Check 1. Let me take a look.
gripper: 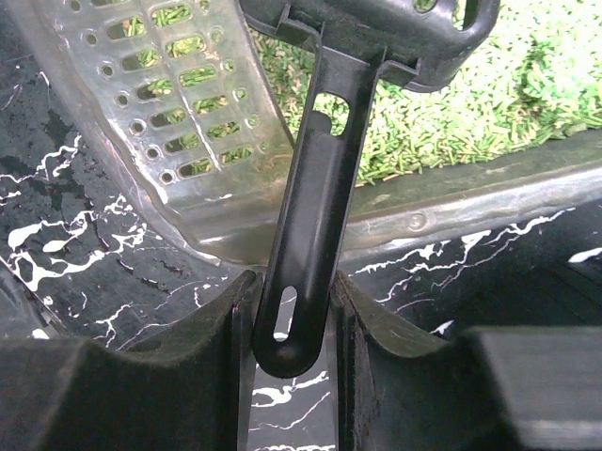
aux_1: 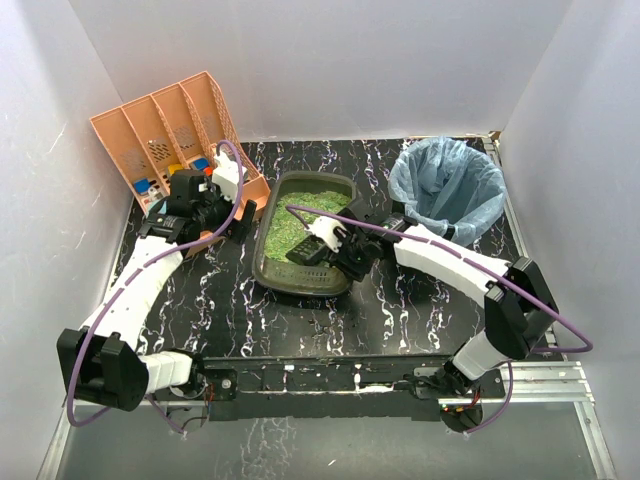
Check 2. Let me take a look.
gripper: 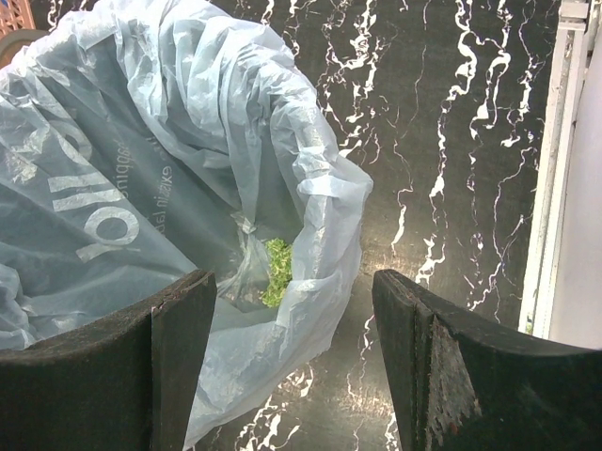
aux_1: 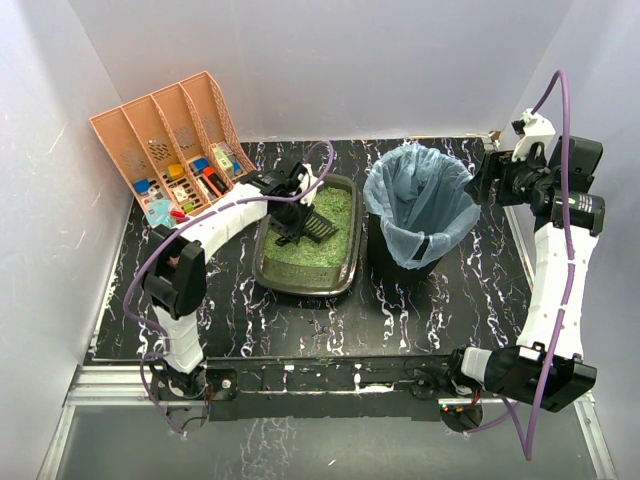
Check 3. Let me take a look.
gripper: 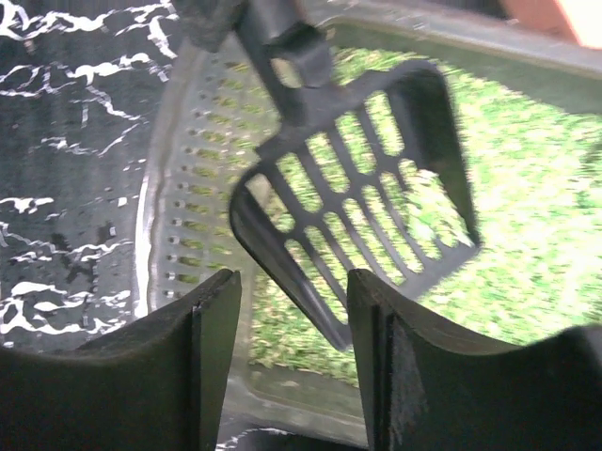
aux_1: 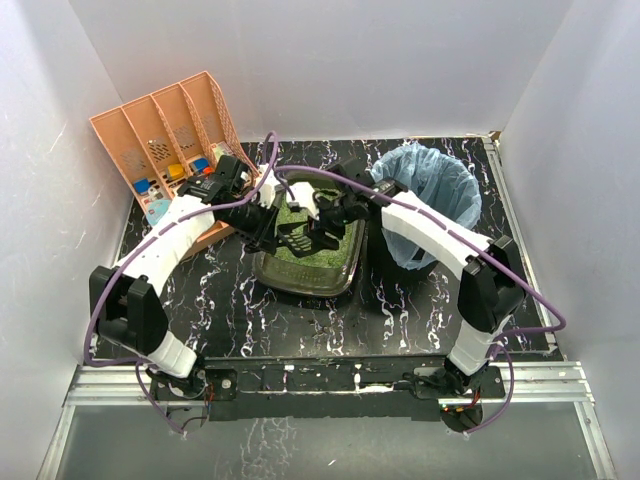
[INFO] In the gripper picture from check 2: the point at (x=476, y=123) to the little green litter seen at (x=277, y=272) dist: 30.4 cm
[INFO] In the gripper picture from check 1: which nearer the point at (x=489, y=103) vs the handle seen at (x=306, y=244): the handle seen at (x=306, y=244)
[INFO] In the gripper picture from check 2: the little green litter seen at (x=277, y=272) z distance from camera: 43.0 cm
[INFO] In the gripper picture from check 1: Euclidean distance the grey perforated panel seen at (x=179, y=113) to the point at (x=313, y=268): 7.3 cm
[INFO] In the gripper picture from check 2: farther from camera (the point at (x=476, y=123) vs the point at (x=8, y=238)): the point at (x=476, y=123)
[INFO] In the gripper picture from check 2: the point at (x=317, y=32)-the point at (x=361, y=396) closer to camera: the point at (x=361, y=396)
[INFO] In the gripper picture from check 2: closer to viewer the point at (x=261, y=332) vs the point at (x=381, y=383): the point at (x=261, y=332)
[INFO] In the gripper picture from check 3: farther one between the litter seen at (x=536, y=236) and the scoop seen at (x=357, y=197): the litter
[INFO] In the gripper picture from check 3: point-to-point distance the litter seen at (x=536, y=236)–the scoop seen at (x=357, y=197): 18.5 cm
